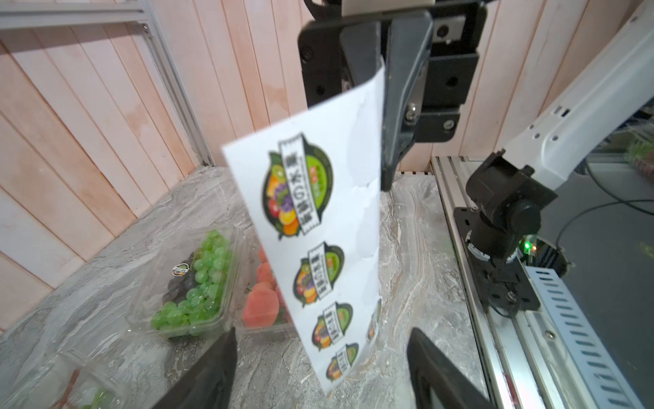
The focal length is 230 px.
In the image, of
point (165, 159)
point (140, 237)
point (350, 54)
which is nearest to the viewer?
point (350, 54)

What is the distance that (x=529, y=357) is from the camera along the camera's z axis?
0.272m

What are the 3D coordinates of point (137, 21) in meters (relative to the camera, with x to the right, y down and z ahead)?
(-0.437, -0.417, 0.543)

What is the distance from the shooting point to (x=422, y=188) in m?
0.526

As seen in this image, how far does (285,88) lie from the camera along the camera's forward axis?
603 millimetres

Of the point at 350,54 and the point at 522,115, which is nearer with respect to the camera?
the point at 350,54

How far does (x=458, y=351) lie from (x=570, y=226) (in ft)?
1.056

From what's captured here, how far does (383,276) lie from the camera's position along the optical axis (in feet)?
1.207

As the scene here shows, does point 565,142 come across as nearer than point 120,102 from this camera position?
Yes

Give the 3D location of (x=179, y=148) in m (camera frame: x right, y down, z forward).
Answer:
(-0.434, -0.174, 0.700)

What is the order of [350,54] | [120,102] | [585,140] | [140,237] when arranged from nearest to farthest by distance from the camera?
[350,54] → [585,140] → [140,237] → [120,102]

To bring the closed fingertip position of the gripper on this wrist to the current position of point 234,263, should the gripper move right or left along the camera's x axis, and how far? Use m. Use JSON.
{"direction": "left", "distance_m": 0.133}

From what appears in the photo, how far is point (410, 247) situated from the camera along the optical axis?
40.6 centimetres

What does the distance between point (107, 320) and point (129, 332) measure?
0.057 m

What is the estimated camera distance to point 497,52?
18.64 inches

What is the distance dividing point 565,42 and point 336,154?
67.6 centimetres

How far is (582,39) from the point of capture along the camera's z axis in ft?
1.440

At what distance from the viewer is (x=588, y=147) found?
257 mm

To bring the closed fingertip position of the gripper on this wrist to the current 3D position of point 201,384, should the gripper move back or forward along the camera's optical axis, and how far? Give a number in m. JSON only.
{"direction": "back", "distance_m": 0.028}

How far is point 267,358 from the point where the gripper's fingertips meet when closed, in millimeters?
251

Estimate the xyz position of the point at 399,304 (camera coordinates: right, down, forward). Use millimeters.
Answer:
(113, 129, 332)

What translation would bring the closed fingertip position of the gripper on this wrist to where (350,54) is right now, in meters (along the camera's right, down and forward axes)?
(0.014, -0.118, 0.011)

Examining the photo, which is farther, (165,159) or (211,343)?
(165,159)

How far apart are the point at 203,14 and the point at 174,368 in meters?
0.683

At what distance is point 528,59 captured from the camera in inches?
18.51

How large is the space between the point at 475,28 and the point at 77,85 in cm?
68.5

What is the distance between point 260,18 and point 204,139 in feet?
1.254
